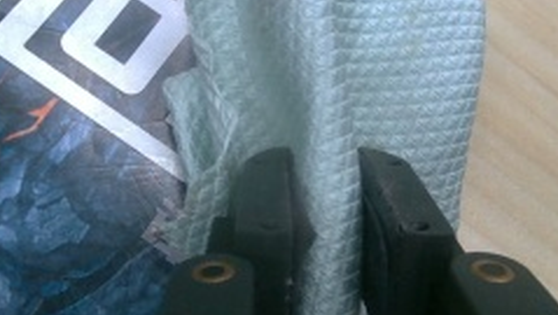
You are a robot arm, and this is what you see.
* **the pale mint cloth seen at <342, 52> distance to camera:** 3.8 inches
* **the spot at pixel <24, 166> distance to camera:** 4.2 inches
* **the spot at pixel <26, 31> distance to camera:** 4.5 inches
